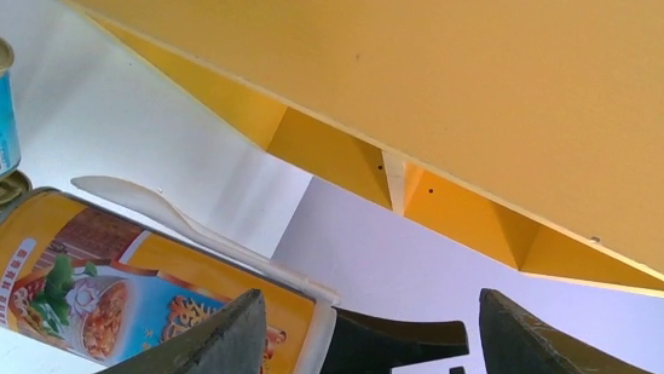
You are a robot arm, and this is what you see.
the tin @ column 3, row 131 left-right relation to gripper - left
